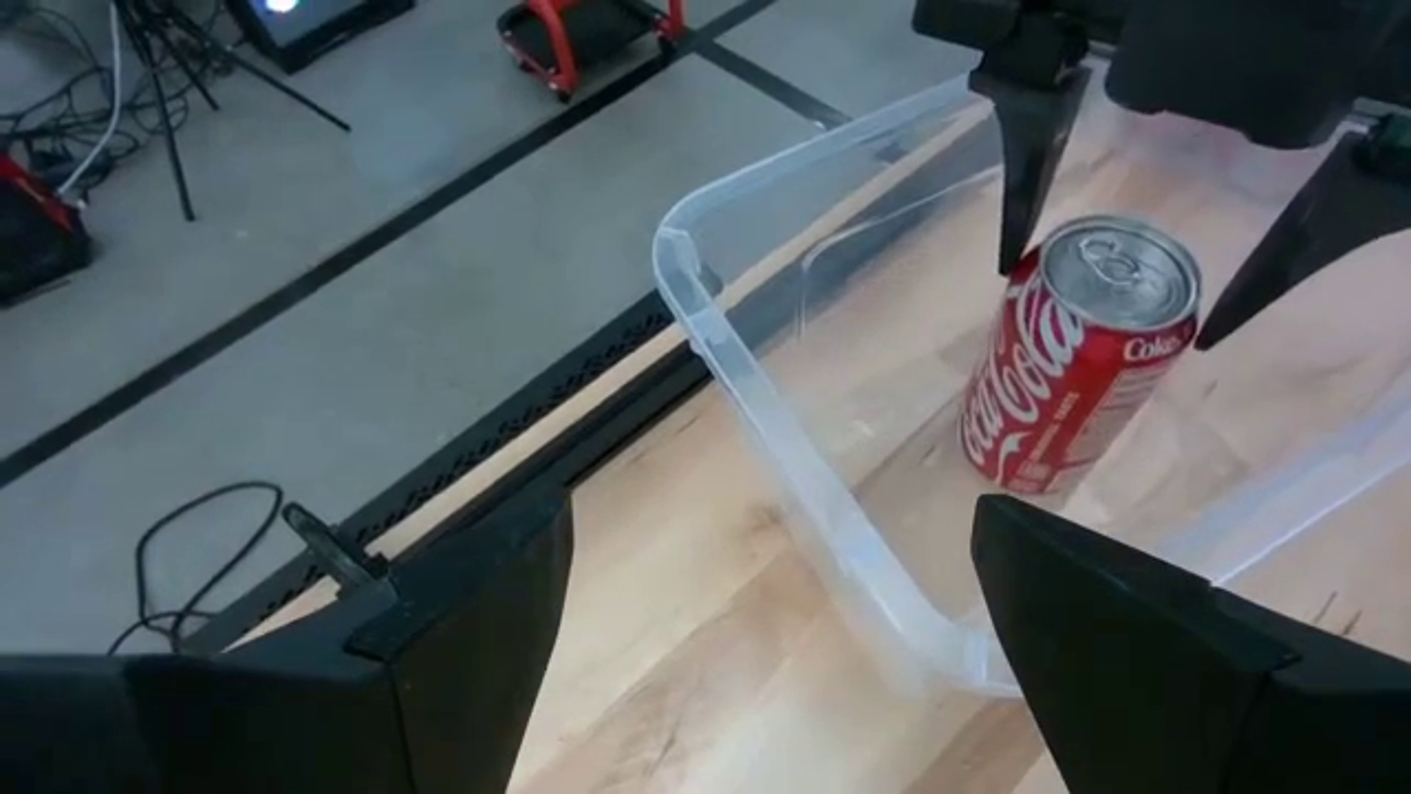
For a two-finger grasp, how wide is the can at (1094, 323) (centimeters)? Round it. ~6 cm
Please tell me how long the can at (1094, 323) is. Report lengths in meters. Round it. ~0.13 m
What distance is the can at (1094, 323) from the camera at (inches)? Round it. ~9 in
